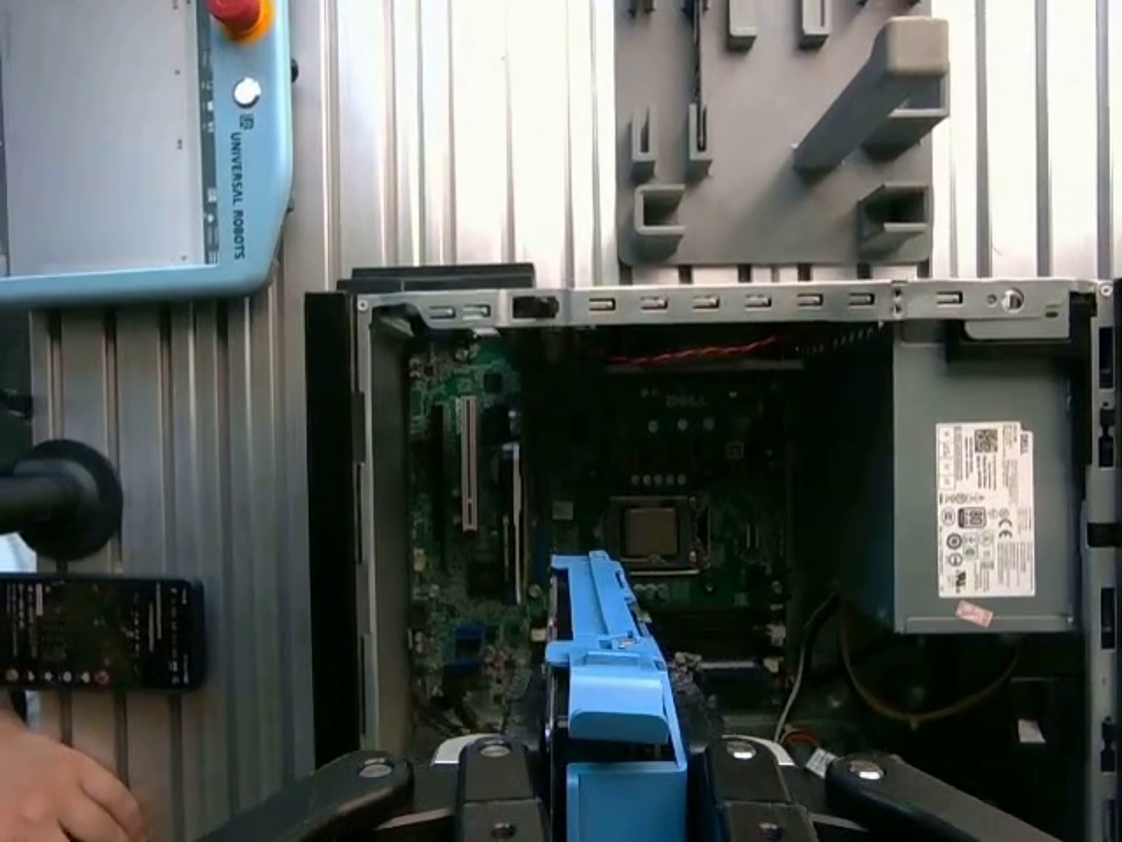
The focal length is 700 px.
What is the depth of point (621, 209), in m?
0.460
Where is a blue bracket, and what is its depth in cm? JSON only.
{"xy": [621, 697], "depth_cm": 12.3}
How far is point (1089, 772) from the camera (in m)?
0.297
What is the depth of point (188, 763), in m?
0.479
